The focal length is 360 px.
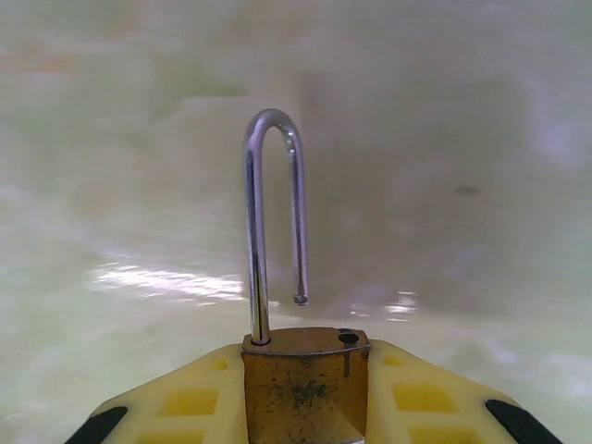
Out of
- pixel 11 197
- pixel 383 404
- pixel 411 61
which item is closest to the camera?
pixel 383 404

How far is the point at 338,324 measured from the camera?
118 millimetres

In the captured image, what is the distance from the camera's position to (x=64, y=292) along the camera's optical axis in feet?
0.402

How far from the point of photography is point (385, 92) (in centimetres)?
9.6

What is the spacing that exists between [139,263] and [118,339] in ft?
0.104

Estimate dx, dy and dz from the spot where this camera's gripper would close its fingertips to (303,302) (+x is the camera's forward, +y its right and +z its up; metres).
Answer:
(0.023, 0.000, 0.011)

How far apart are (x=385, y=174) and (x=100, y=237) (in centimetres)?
9.1

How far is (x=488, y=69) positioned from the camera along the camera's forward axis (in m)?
0.092

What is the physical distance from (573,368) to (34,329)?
18.5 cm

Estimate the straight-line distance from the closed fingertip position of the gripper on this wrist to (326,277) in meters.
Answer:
0.029

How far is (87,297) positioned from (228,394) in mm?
81

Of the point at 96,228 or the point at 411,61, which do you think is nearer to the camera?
the point at 411,61

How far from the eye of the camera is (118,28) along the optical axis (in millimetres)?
97

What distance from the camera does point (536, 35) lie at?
8.9 cm

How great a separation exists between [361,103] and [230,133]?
3.7 cm

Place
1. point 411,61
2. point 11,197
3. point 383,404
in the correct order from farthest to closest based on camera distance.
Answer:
point 11,197 → point 411,61 → point 383,404

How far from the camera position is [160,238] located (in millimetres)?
114

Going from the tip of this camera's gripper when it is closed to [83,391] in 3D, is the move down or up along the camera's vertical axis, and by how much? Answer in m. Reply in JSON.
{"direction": "down", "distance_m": 0.028}

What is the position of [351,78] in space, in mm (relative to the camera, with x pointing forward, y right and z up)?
(96, 14, 38)

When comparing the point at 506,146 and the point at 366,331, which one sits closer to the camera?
the point at 506,146

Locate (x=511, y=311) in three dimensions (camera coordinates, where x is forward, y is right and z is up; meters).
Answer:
(0.111, 0.067, -0.028)

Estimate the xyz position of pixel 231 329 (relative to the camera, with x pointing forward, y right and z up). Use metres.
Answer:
(0.121, -0.023, -0.036)

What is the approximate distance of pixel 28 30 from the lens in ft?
0.323

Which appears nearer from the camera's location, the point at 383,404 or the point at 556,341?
the point at 383,404

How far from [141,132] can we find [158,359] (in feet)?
0.258

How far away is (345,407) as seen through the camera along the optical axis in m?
0.078

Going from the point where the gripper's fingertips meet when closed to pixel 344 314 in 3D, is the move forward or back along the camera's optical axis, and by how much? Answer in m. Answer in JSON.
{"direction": "forward", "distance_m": 0.024}
